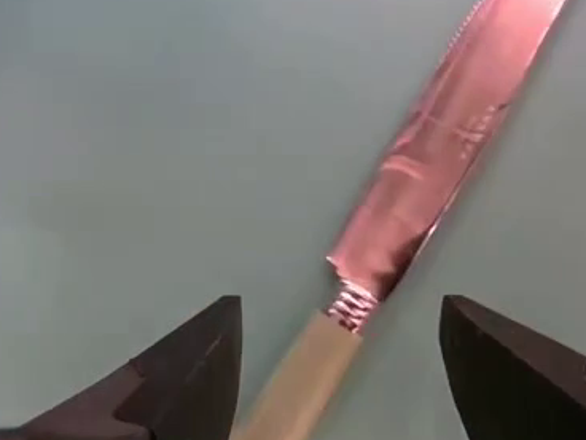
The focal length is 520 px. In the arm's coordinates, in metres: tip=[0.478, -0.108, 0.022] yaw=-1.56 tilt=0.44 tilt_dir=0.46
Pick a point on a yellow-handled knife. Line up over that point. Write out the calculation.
Yellow-handled knife: pixel (437, 158)
Going straight down, the gripper lands at: (358, 316)
Offset right in the picture ≈ 0.018 m
Offset up in the picture ≈ 0.037 m
Picture right, in the arm's axes = (cos(yaw), sin(yaw)) = (cos(-1.56), sin(-1.56)) = (0.011, -1.000)
Picture up, in the arm's axes = (-sin(yaw), cos(yaw)) = (1.000, 0.011)
Move = offset right · picture right + offset up · picture up = 0.018 · (0.011, -1.000) + 0.037 · (1.000, 0.011) = (0.037, -0.018) m
New position = tip + move = (0.478, -0.108) + (0.037, -0.018) = (0.515, -0.126) m
Length of the move = √(0.037² + (-0.018)²) = 0.041 m
Lined up before the move (within 0.02 m)? 0.041 ≥ 0.02, so no
